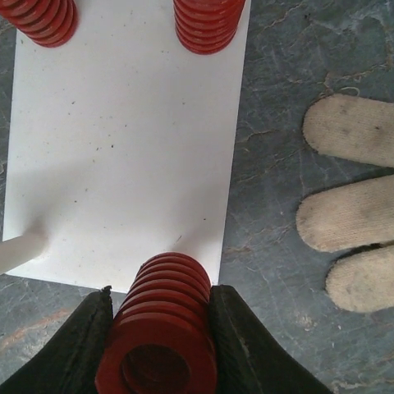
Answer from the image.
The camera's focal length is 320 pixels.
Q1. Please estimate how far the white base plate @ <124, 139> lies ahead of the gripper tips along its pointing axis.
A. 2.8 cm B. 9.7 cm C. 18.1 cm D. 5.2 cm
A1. B. 9.7 cm

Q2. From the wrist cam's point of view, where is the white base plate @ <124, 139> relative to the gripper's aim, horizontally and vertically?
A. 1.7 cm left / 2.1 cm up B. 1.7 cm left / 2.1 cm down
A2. A. 1.7 cm left / 2.1 cm up

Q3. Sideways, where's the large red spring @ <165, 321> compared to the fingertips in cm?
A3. 0.3 cm right

